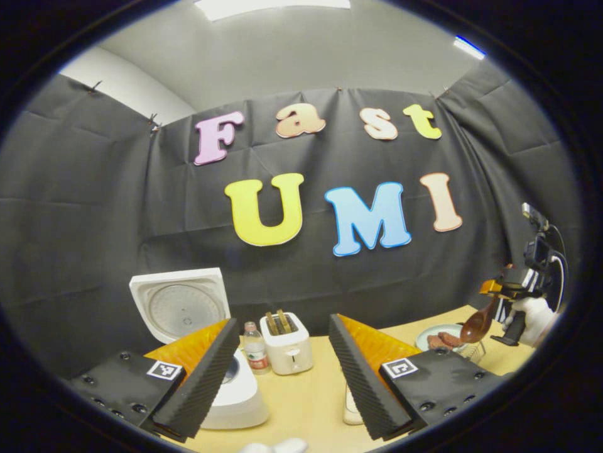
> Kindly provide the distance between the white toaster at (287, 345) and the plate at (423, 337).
Roughly 0.495 metres
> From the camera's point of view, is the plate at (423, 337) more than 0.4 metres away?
Yep
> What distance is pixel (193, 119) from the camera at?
Roughly 0.980 metres
